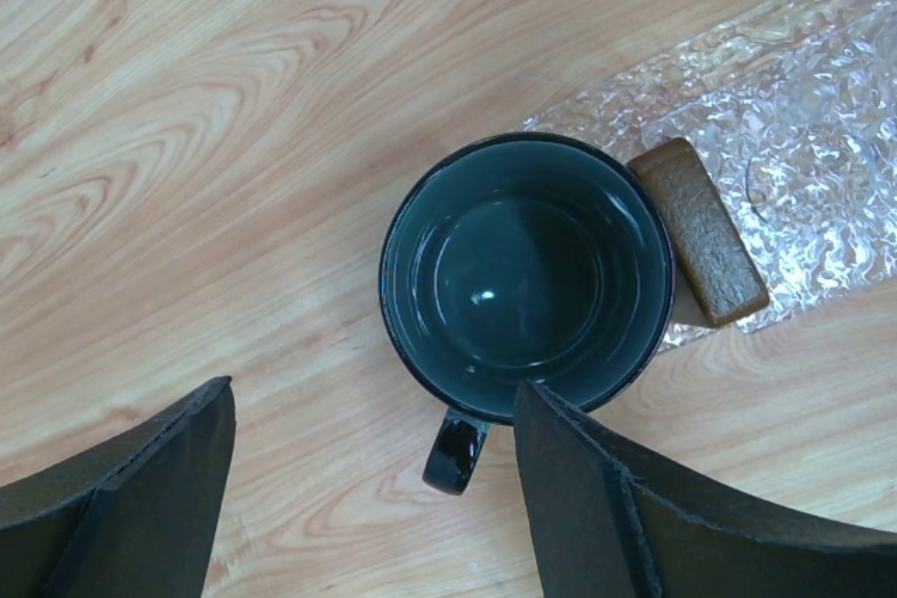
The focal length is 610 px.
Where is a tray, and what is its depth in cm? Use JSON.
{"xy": [838, 135], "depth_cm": 24.3}
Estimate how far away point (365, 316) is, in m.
0.29
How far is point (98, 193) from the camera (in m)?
0.32
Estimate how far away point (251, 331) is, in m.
0.30
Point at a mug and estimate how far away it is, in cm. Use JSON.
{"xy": [527, 273], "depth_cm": 26.7}
